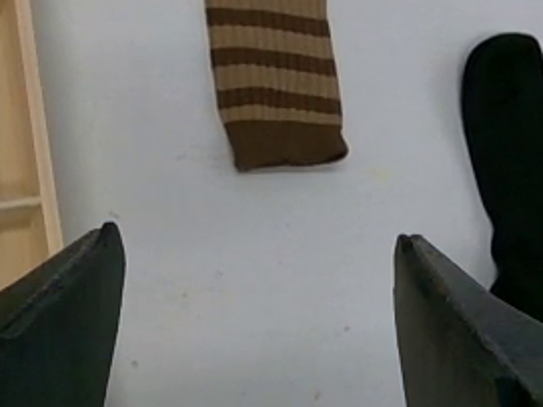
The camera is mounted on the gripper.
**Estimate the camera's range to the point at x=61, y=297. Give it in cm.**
About 11.0 cm.

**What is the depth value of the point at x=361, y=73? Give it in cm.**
The point at x=361, y=73 sits about 48.8 cm away.

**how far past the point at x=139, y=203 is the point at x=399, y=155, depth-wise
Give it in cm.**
By about 7.5 cm.

